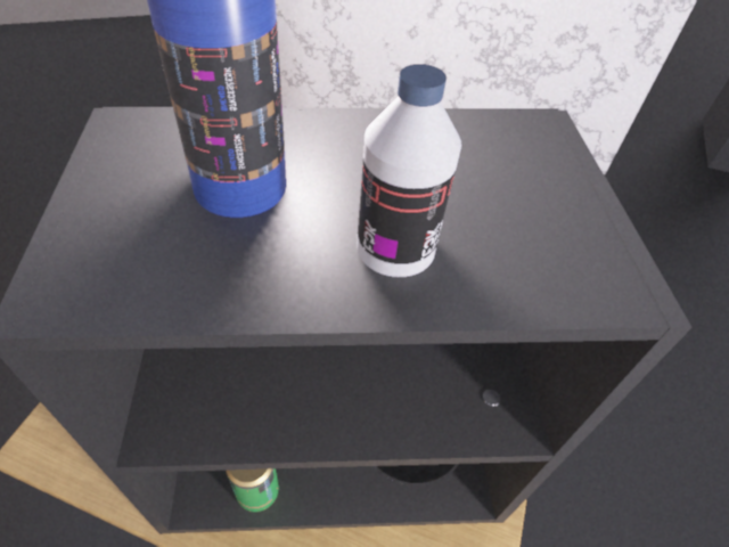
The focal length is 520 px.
The real-world distance between the point at (349, 474) and the bottle near (407, 176) is approximately twenty-five inches.
Between the point at (349, 474) and the bottle near (407, 176), the object deeper in the scene is the point at (349, 474).
Taking the point at (507, 182) as the reference, the point at (294, 34) is farther away by twenty-three inches.
In the real scene, the point at (680, 252) and the point at (294, 34) are separated by seventy-two inches, point to point.
A string stretched from the point at (507, 182) to the point at (514, 70) would measure twenty-three inches.
Comparing the point at (567, 276) and the point at (514, 70), the more distant object is the point at (514, 70).
The camera sees the point at (218, 530) at a depth of thirty inches.
